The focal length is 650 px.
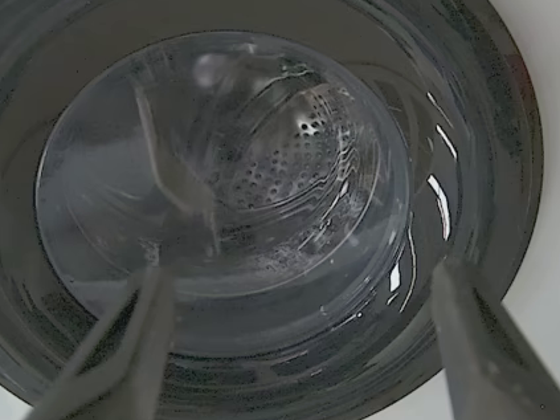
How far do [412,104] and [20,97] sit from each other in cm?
28.7

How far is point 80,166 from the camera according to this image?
1.766 feet

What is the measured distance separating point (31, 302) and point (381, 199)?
1.018 feet

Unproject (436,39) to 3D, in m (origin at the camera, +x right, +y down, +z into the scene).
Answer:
(0.113, -0.124, 0.475)

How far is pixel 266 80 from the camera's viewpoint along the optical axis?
0.53 metres

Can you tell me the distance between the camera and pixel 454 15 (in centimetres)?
46.7

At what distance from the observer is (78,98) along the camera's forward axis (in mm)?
496

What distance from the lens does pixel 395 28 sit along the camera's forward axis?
47.2 cm

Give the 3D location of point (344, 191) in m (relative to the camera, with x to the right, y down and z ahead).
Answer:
(0.057, -0.016, 0.574)

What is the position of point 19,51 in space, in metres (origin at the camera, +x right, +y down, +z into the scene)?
(-0.176, -0.107, 0.447)

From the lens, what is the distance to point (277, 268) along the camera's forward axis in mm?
620

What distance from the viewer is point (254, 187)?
1.905 feet

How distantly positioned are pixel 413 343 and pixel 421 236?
0.11 metres

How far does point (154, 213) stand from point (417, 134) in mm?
238

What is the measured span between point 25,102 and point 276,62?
18.8 cm

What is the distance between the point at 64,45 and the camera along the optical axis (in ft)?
1.49

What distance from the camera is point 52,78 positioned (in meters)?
0.47
